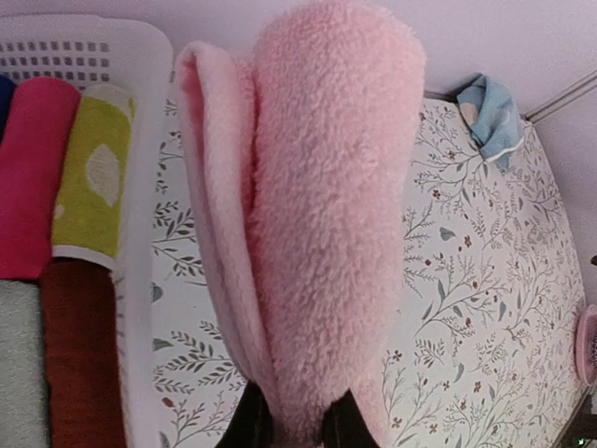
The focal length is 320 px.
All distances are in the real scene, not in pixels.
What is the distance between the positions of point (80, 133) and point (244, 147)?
0.176 m

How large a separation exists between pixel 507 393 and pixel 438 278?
0.787 feet

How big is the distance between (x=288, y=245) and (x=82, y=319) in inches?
6.08

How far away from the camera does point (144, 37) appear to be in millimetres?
178

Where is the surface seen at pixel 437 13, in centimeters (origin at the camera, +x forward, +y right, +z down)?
(29.9, 16.8, -24.6)

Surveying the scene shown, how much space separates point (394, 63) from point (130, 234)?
138 mm

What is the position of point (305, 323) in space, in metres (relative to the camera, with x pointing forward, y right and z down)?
(0.066, 0.002, 0.022)

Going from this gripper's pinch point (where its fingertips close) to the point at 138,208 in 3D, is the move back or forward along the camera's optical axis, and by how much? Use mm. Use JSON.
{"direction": "forward", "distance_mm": 54}

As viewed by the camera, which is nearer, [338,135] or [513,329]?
[338,135]

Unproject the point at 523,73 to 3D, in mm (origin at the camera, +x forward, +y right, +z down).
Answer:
(460, 439, -282)

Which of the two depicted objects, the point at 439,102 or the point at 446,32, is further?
the point at 439,102

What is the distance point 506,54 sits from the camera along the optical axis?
397 mm

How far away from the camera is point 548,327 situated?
441 millimetres

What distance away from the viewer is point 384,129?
0.225ft

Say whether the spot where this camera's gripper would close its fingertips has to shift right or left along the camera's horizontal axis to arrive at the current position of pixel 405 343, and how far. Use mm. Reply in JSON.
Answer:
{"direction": "right", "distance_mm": 116}

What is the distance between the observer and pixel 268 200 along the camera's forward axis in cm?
7.2

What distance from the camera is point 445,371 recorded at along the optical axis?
320mm

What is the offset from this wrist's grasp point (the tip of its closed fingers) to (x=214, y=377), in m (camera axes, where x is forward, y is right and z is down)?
(0.137, -0.067, 0.076)

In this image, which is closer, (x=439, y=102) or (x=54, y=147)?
(x=54, y=147)

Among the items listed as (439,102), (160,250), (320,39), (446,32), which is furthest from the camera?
(439,102)

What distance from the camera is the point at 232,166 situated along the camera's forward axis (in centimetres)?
7.3

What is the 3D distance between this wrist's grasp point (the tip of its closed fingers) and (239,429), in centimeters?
3.8

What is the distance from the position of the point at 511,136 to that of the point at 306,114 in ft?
1.726

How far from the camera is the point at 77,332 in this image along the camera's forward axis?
0.144 m

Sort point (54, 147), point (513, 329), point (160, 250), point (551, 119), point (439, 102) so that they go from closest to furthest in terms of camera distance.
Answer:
point (54, 147) < point (160, 250) < point (513, 329) < point (439, 102) < point (551, 119)

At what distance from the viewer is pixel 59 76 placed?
0.183 meters

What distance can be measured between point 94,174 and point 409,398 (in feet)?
1.162
